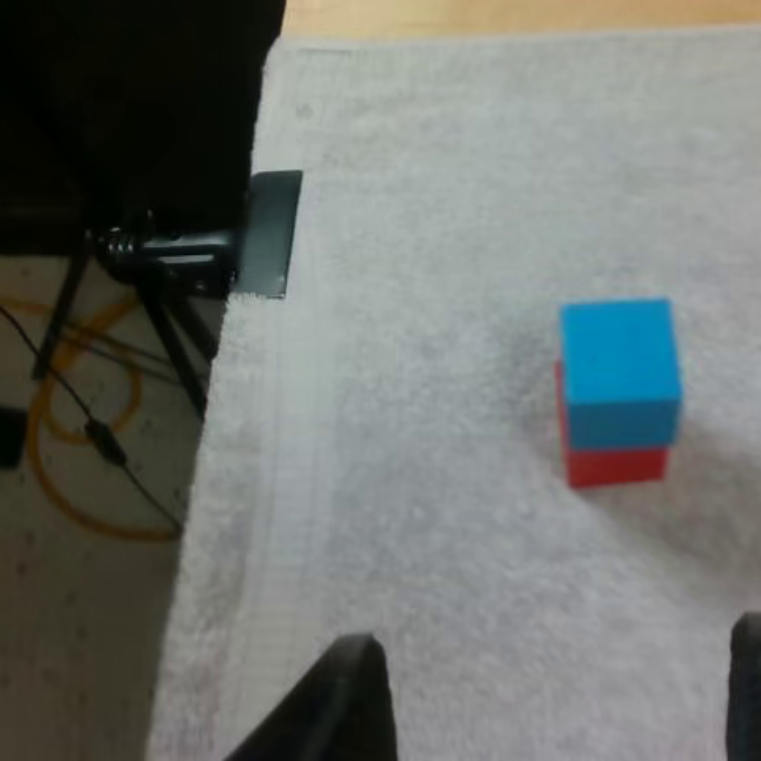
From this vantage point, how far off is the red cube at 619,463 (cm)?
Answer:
Approximately 36.1 cm.
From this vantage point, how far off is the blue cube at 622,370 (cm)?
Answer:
Approximately 31.7 cm.
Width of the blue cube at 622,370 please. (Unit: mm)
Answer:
The blue cube at 622,370: about 37 mm.
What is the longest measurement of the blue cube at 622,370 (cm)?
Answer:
close to 5.2 cm
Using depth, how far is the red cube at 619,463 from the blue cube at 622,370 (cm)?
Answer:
About 5.5 cm apart.
